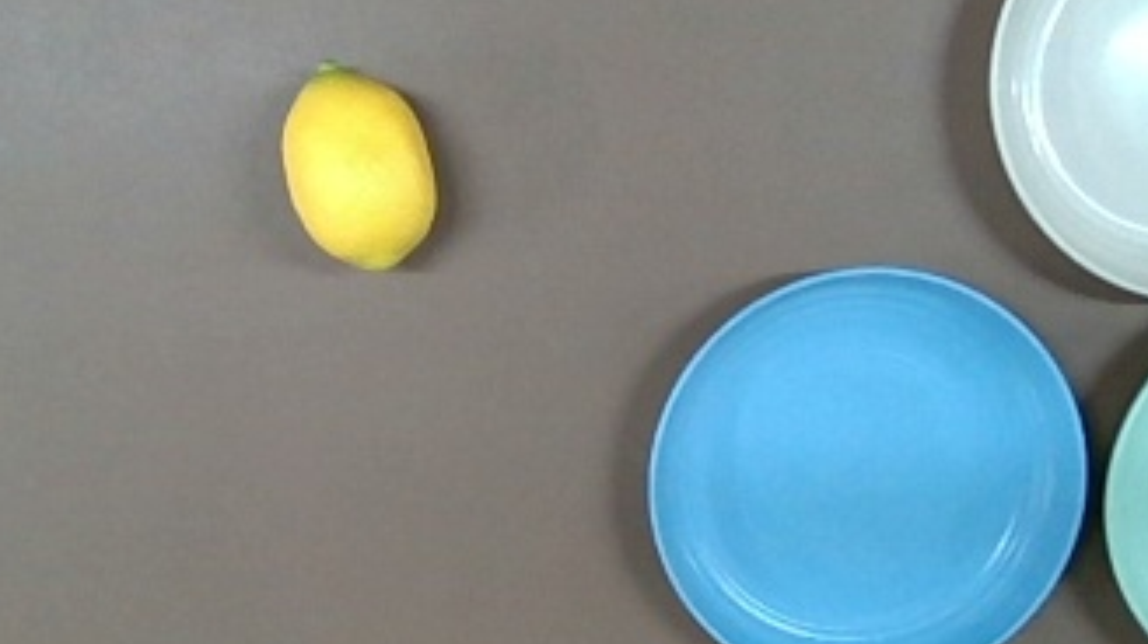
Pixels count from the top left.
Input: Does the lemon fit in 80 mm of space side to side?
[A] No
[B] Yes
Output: [B] Yes
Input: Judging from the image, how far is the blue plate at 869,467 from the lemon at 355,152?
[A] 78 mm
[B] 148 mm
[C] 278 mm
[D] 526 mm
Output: [C] 278 mm
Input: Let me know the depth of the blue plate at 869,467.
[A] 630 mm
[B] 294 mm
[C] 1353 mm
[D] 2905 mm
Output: [A] 630 mm
